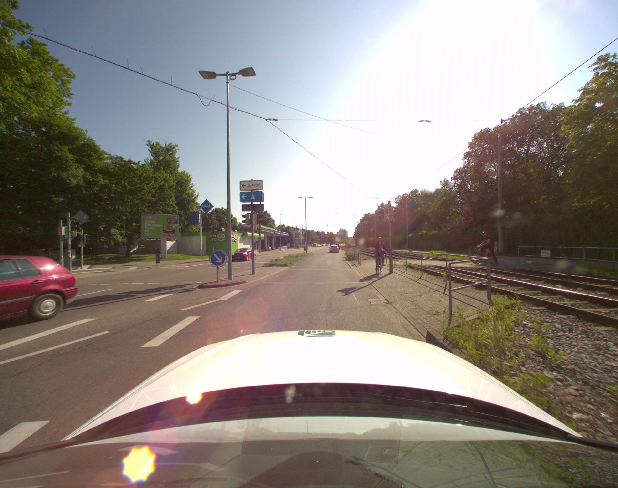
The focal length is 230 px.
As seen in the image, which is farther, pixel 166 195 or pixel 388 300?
pixel 166 195

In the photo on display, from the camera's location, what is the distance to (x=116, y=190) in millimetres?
25258

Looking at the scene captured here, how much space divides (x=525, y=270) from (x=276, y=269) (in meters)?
12.8

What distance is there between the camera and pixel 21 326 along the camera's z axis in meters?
4.44

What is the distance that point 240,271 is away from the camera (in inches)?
518

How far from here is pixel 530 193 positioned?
21.7 meters

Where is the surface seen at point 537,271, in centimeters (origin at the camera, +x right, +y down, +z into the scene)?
(1033, 134, 1066)

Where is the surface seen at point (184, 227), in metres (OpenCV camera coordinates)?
(-27.37, -3.13, 49.22)

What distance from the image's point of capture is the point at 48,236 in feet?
69.9

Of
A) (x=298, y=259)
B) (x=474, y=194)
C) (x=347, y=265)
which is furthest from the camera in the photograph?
(x=474, y=194)

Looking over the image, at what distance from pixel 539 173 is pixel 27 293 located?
3428 centimetres

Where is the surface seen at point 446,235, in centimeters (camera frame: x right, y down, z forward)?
(1765, -88, 3053)

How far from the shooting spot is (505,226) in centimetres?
2027

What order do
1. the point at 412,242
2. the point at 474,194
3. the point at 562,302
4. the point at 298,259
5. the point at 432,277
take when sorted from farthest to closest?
the point at 412,242
the point at 474,194
the point at 298,259
the point at 432,277
the point at 562,302

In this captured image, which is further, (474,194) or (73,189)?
(474,194)

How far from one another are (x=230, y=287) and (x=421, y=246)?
3743cm

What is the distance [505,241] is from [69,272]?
2709cm

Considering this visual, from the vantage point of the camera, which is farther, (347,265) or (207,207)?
(207,207)

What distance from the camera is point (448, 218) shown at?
49.6m

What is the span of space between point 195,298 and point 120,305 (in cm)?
176

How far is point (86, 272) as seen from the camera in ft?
19.0

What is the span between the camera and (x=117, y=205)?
89.5ft

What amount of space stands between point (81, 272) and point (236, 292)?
372 cm
